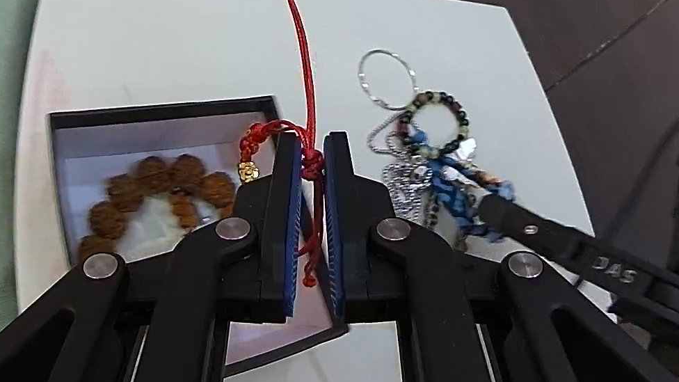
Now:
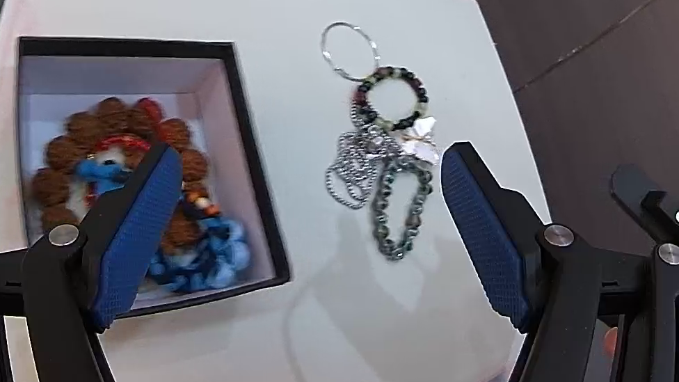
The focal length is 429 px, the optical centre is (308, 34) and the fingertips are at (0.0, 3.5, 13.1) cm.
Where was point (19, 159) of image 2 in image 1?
[63, 227]
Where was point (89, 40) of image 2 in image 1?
[123, 109]
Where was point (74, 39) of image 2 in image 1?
[104, 110]
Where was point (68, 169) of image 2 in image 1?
[114, 235]
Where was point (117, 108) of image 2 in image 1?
[158, 168]
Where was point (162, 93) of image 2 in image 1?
[202, 145]
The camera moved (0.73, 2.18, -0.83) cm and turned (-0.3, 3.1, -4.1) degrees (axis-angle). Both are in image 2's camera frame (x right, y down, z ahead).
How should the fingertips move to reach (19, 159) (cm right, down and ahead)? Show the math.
In image 1: (63, 227)
Lens distortion: too large to triangulate
Estimated depth ≈ 13.1 cm
Right of the camera ≈ -11.0 cm
Down from the camera ≈ 4.8 cm
From the fingertips = (right, down, depth) - fingertips = (-11.0, 4.8, 13.1) - (0.0, 3.5, 13.1) = (-11.0, 1.3, 0.0) cm
Between the fingers? no
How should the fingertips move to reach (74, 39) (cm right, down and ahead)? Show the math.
In image 1: (104, 110)
Lens distortion: too large to triangulate
Estimated depth ≈ 16.1 cm
Right of the camera ≈ -9.8 cm
Down from the camera ≈ 0.2 cm
From the fingertips = (right, down, depth) - fingertips = (-9.8, 0.2, 16.1) - (0.0, 3.5, 13.1) = (-9.8, -3.3, 3.0) cm
Between the fingers? no
